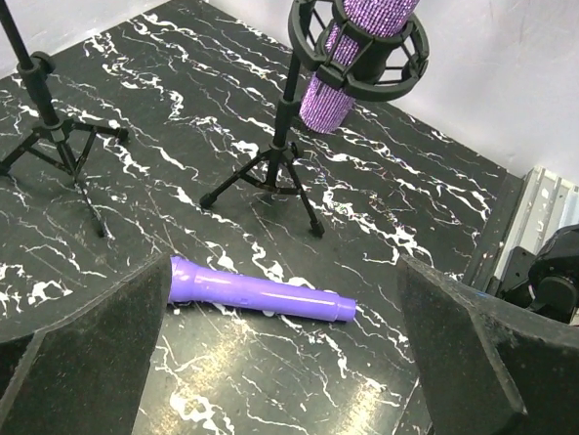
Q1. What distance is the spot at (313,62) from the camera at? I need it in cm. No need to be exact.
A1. approximately 23 cm

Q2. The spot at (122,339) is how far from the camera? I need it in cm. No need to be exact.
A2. approximately 11 cm

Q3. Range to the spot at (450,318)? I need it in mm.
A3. approximately 102 mm

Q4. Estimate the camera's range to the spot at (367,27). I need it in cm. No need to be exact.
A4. approximately 22 cm

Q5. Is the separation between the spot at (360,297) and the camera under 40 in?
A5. yes

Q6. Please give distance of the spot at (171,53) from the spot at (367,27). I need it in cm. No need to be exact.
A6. approximately 53 cm

